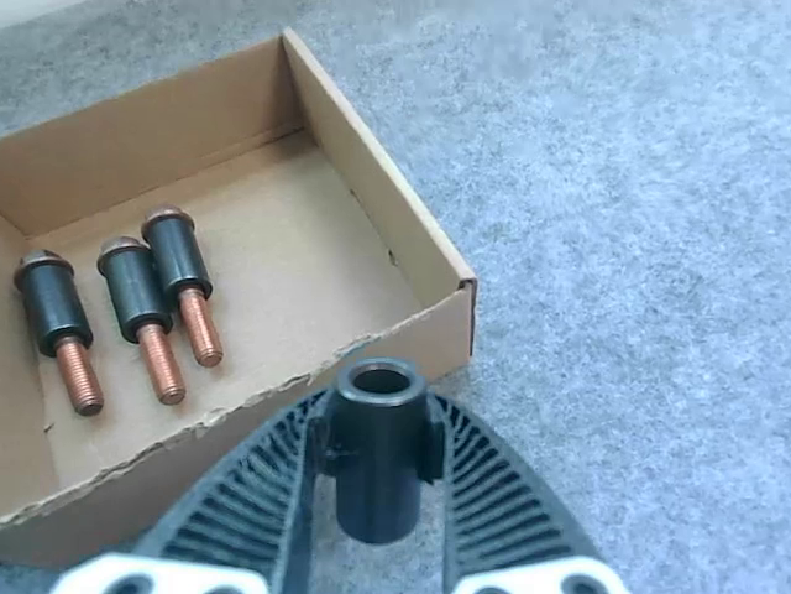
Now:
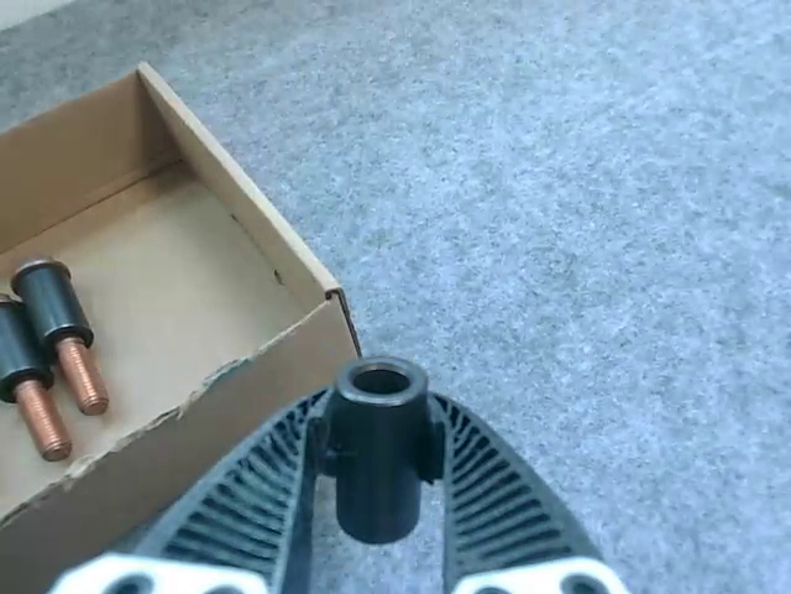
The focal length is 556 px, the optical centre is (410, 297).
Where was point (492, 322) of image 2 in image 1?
[607, 334]
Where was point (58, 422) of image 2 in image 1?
[175, 368]
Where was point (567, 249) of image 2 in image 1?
[693, 269]
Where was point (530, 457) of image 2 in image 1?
[636, 479]
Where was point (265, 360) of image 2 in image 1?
[393, 340]
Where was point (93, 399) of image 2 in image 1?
[209, 351]
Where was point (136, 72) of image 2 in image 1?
[280, 37]
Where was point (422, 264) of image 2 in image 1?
[537, 264]
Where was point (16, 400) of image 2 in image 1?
[139, 341]
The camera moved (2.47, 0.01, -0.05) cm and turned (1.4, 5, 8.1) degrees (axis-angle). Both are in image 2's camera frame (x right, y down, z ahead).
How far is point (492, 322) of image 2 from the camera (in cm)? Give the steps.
In image 1: (607, 334)
Lens distortion: small
Without the rotation = (607, 334) rotated by (-1.4, -5, -8.1) degrees = (558, 322)
Disparity in x = 558 - 492 = 66 px
Pixels from centre = 558 - 410 = 148 px
Depth = (focal length * move right - pixels from centre * move ahead) / disparity = (556 * 2.47 - 148 * (-0.05)) / 66 = (1373.32 - (-7.4)) / 66 = 1380.72 / 66 = 20.9 cm
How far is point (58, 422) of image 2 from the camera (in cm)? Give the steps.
In image 1: (175, 368)
Lens distortion: small
Without the rotation = (175, 368) rotated by (-1.4, -5, -8.1) degrees = (129, 423)
Disparity in x = 129 - 58 = 71 px
Pixels from centre = 129 - 410 = -281 px
Depth = (focal length * move right - pixels from centre * move ahead) / disparity = (556 * 2.47 - (-281) * (-0.05)) / 71 = (1373.32 - 14.05) / 71 = 1359.27 / 71 = 19.1 cm
